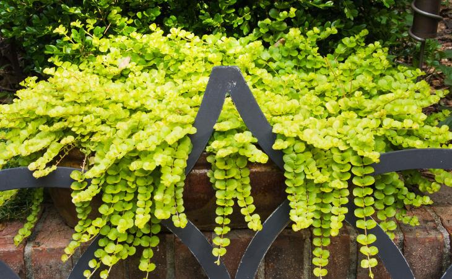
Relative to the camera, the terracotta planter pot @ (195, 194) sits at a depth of 106 cm.
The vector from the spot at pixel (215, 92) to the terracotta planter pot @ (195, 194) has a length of 17 cm.
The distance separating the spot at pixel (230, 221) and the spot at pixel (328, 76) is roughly 33 cm.
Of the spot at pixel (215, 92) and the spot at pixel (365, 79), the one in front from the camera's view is the spot at pixel (215, 92).
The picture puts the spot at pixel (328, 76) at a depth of 124 cm.
